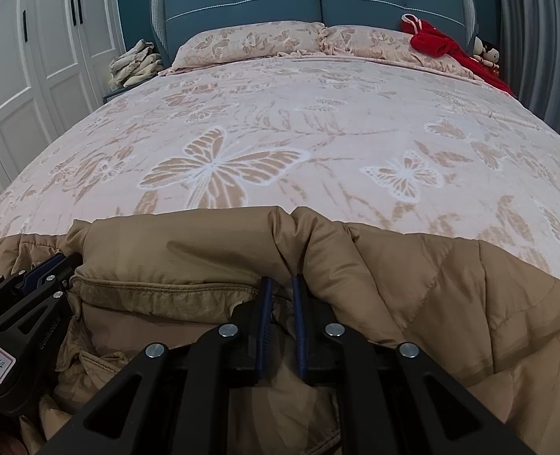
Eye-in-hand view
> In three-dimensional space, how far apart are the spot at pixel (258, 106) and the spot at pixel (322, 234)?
27.3 cm.
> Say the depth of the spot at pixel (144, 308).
10.3 cm.
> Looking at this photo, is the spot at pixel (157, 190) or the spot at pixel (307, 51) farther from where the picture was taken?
The spot at pixel (307, 51).
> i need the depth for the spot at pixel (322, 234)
11.1 cm.
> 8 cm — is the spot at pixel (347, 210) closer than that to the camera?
No.
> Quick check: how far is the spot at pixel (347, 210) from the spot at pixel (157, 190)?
15.6 cm.
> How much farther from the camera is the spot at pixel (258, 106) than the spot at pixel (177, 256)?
20.9 cm.
